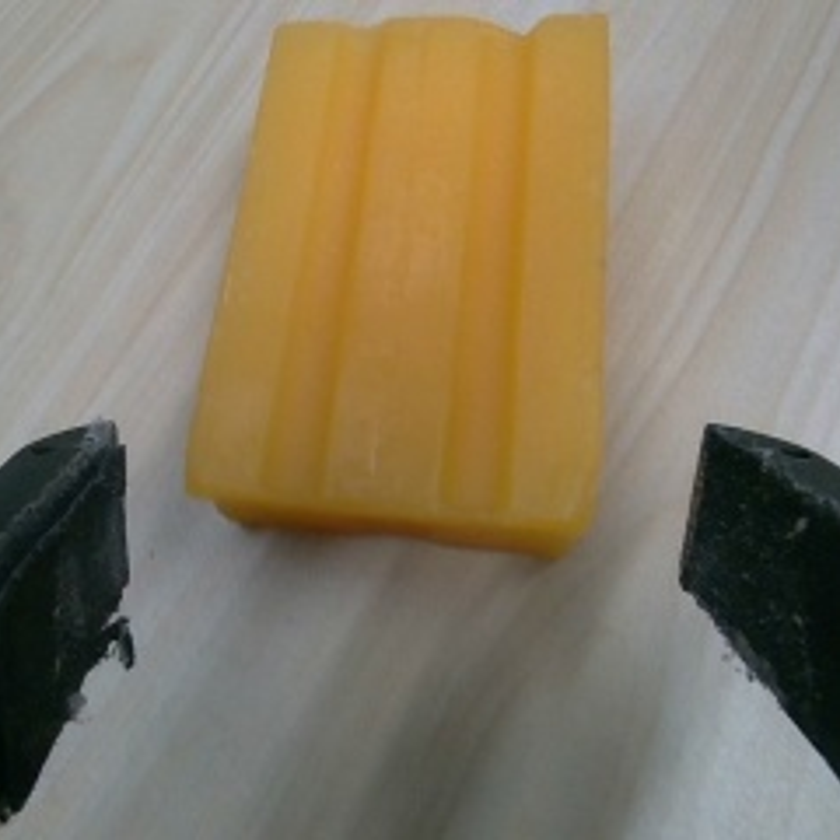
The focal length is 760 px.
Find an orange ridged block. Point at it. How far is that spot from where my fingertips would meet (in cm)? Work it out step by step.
Where the fingertips would meet: pixel (404, 470), depth ≈ 11.4 cm
Orange ridged block: pixel (397, 411), depth ≈ 13.0 cm
Forward = object depth - fingertip depth = 13.0 - 11.4 = 1.6 cm
Right of the fingertips ≈ 0.0 cm
Down from the fingertips ≈ -0.9 cm
Total distance = sqrt(forward^2 + right^2 + down^2) = sqrt(1.6^2 + 0.0^2 + (-0.9)^2) = 1.8 cm
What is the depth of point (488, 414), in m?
0.13
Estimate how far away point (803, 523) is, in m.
0.08
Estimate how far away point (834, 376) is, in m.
0.15
